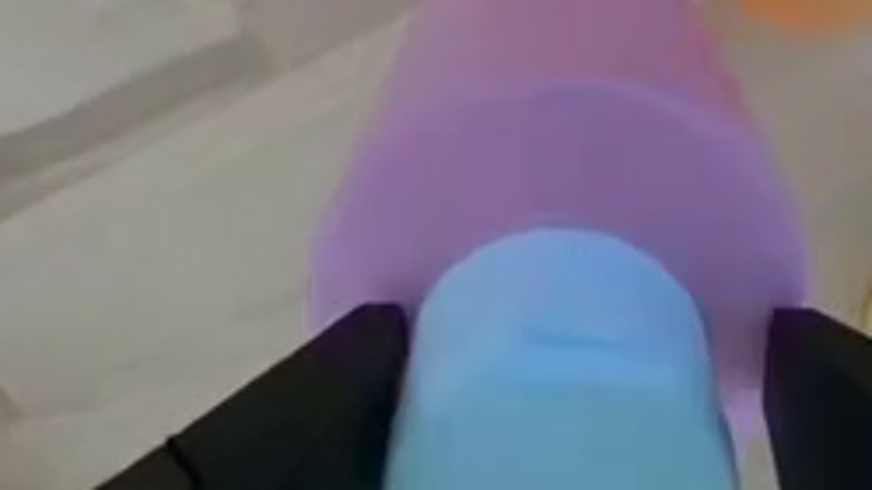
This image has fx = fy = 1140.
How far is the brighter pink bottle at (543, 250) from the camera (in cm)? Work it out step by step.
True span ≈ 4.2 cm
Opposite edges: (341, 187), (769, 320)
Apparent span = √((769 − 341)² + (320 − 187)²) = 448 px
Depth = focal length × true span ÷ apparent span = 1140 × 4.2 ÷ 448 = 10.7 cm
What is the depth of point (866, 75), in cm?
23.5
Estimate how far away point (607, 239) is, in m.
0.10
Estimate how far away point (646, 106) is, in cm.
10.2
